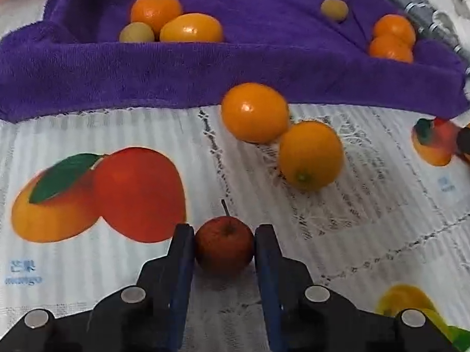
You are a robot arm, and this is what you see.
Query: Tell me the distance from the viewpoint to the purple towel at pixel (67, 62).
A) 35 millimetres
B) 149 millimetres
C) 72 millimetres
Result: B
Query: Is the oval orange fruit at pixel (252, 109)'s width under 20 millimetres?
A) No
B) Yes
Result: A
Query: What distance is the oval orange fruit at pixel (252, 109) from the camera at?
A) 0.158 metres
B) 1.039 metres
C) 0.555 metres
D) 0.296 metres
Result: A
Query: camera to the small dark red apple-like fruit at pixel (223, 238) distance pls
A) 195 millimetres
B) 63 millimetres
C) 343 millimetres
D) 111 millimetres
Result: D
